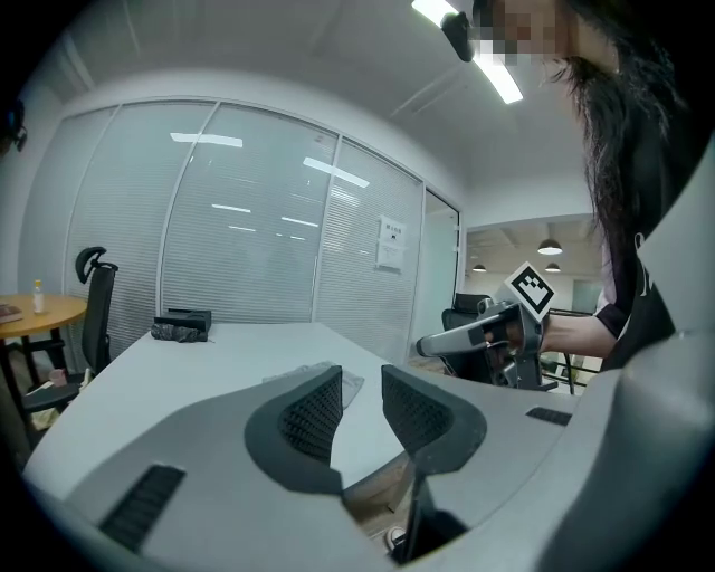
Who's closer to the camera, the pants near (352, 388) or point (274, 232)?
the pants near (352, 388)

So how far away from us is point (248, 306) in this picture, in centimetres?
97.6 centimetres

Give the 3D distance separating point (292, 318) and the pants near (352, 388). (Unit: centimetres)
81.0 centimetres

